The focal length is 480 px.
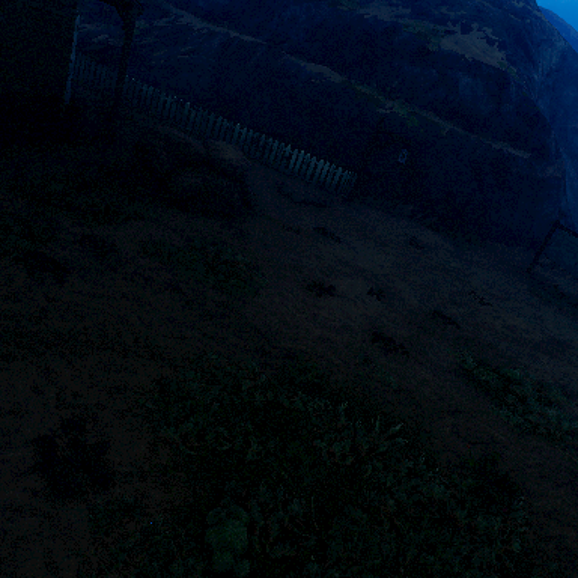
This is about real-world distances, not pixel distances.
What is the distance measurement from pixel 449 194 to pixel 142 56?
1462cm

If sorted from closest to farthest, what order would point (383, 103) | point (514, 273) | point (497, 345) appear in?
point (497, 345)
point (514, 273)
point (383, 103)

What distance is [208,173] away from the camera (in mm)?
11772

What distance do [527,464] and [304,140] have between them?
1555 centimetres

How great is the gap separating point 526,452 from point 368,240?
27.6 feet

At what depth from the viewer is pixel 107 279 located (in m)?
7.65

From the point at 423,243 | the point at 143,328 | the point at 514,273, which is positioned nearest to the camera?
the point at 143,328

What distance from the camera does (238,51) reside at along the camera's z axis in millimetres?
21750

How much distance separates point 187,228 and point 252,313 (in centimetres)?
323

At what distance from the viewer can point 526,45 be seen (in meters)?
29.7

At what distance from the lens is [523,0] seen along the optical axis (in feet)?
116

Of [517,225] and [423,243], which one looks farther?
[517,225]

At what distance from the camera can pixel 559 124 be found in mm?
36612

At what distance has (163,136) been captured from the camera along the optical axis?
38.8ft

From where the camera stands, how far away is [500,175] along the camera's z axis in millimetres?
20800

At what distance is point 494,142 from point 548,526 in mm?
19773

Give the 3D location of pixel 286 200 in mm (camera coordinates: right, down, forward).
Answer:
(-22, -2747, 15188)

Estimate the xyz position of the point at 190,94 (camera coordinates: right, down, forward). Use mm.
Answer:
(-4018, -8092, 20635)

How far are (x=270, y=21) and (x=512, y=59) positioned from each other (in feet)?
46.0

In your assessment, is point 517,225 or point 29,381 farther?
point 517,225

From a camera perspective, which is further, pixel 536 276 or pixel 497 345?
pixel 536 276

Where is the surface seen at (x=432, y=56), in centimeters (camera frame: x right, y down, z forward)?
(695, -1114, 2290)

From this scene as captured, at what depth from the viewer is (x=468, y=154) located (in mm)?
20141
